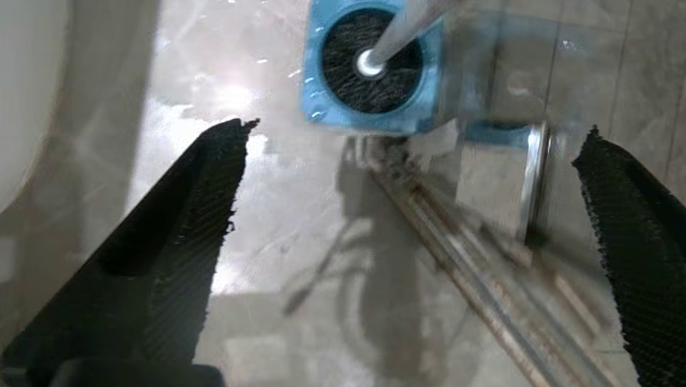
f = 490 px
Input: camera to the holder seen at column 319, row 114 distance pls
Answer in cm. Return JSON.
Output: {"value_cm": 36.8}
Input: If I'm looking through this camera, how far away is the point at column 486, row 383 in cm? Return JSON.
Output: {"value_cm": 60.6}
Input: the camera and the point at column 262, row 115 less than 100 centimeters apart? Return JSON.
Output: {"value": true}
Input: what depth is the point at column 194, row 95 at
Answer in cm. Return JSON.
Output: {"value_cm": 52.4}
Input: What's the length of the vector from the point at column 301, row 193 to the holder seen at column 319, row 114 in cm? Return JSON.
Output: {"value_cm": 19.6}
